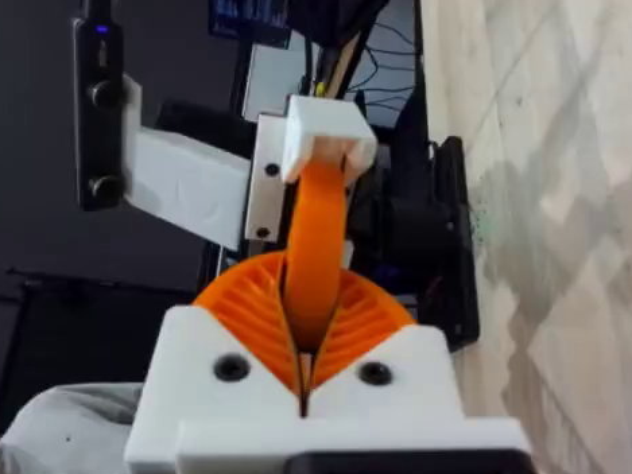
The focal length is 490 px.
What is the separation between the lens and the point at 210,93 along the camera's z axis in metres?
2.156

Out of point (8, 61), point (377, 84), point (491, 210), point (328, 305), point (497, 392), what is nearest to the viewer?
point (328, 305)

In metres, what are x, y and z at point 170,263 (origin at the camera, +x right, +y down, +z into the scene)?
(-0.577, 0.104, 1.924)

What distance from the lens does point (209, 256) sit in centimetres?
195.7

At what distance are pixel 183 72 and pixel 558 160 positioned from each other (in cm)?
207.9

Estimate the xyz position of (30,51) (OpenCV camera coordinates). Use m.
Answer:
(-1.189, -0.773, 1.977)

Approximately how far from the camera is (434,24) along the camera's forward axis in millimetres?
604

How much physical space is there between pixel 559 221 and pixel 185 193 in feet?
0.789

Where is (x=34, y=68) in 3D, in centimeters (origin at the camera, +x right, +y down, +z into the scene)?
(-116.6, -70.1, 196.8)

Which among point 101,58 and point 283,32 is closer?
point 101,58

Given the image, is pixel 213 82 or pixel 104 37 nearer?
pixel 104 37

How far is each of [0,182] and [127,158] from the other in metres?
1.896

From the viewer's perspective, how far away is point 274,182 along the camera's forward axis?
0.274 meters

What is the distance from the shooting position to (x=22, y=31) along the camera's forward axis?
198.4cm

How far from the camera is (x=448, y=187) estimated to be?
1.511 feet

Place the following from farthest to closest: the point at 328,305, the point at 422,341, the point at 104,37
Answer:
the point at 104,37 → the point at 328,305 → the point at 422,341

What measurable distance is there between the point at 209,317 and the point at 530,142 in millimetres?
303

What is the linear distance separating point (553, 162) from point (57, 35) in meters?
2.242

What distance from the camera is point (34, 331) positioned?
5.476 ft

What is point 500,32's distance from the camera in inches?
17.25

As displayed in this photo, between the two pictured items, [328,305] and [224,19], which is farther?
[224,19]

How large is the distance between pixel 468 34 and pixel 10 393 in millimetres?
1779

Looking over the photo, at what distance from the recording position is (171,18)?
7.172 ft
